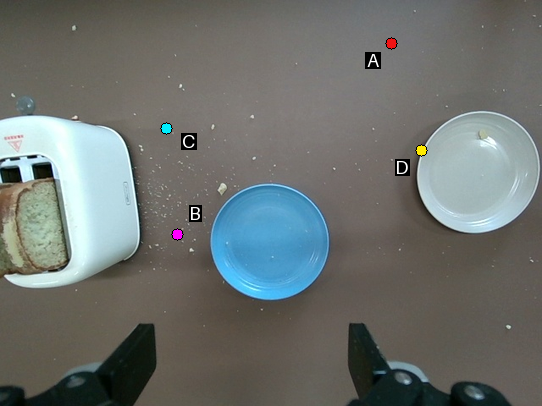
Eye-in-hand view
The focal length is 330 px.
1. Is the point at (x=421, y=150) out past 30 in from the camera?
No
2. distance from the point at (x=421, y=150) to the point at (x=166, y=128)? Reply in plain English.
Around 16.9 in, point to point.
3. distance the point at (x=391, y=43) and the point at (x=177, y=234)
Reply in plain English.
Roughly 18.9 in.
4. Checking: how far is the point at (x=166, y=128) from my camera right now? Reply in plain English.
The camera is 21.8 in from the point at (x=166, y=128).
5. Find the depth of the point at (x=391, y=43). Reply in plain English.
Close to 20.9 in.
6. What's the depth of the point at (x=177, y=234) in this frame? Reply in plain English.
The depth is 22.6 in.
